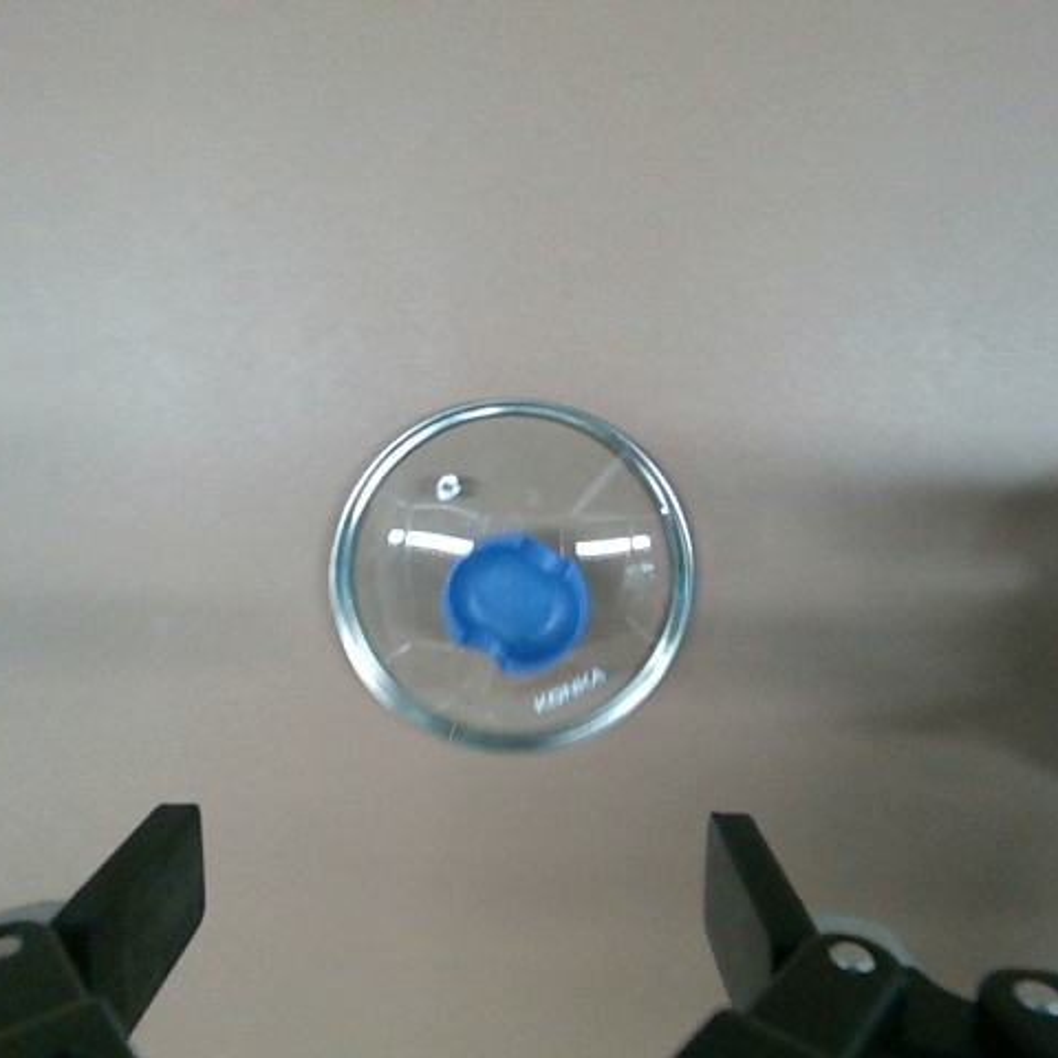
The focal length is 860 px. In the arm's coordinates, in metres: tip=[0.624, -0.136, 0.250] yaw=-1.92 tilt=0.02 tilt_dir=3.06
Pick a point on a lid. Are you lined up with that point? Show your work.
Lid: pixel (512, 574)
Spot straight below the gripper: (482, 640)
Offset right in the picture ≈ 0.013 m
Offset up in the picture ≈ 0.028 m
Picture right, in the arm's axes = (cos(yaw), sin(yaw)) = (cos(-1.92), sin(-1.92)) = (-0.342, -0.940)
Picture up, in the arm's axes = (-sin(yaw), cos(yaw)) = (0.940, -0.342)
Move = offset right × picture right + offset up × picture up = 0.013 × (-0.342, -0.940) + 0.028 × (0.940, -0.342) = (0.022, -0.022) m
Goal = tip + move = (0.624, -0.136) + (0.022, -0.022) = (0.646, -0.158) m
Length of the move = √(0.022² + (-0.022)²) = 0.031 m
Lined up (within 0.02 m)? 0.031 ≥ 0.02, so no
